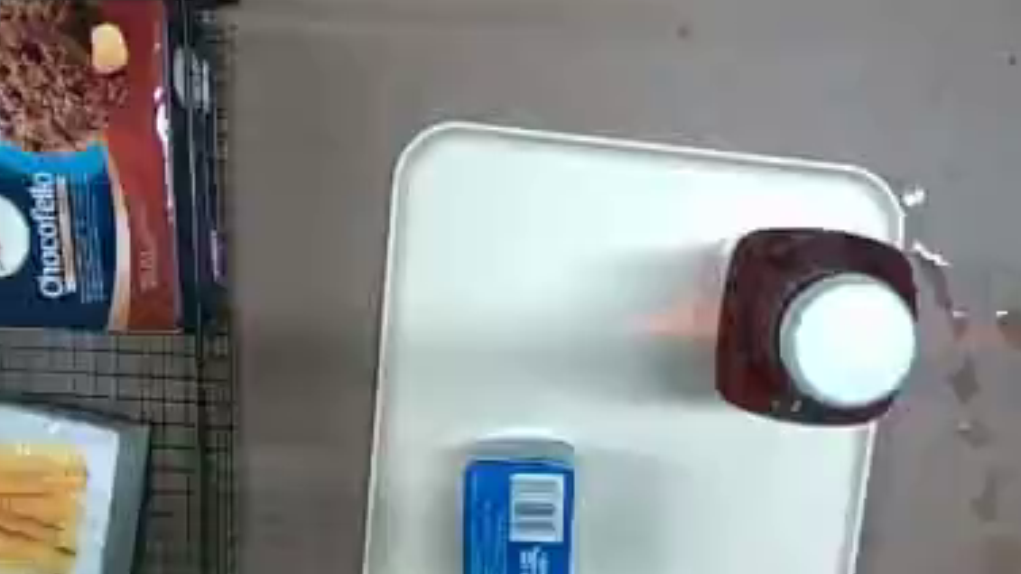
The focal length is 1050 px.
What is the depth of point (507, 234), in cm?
55.3
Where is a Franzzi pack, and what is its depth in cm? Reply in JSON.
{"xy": [12, 561], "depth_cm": 53.6}
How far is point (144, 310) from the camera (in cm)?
50.5
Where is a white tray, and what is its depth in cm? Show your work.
Location: (553, 277)
Edge pixels: (371, 457), (861, 513)
Span in the image = √((861 − 371)² + (513 − 457)²) = 493 px
Actual span ≈ 26.9 cm
Distance from the camera = focal length × actual span / span in the image = 1050 × 26.9 / 493 = 57.3 cm
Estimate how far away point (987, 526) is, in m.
0.57
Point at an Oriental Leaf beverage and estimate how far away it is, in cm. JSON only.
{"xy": [824, 323], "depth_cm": 31.5}
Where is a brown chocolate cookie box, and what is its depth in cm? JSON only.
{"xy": [66, 171], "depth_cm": 49.3}
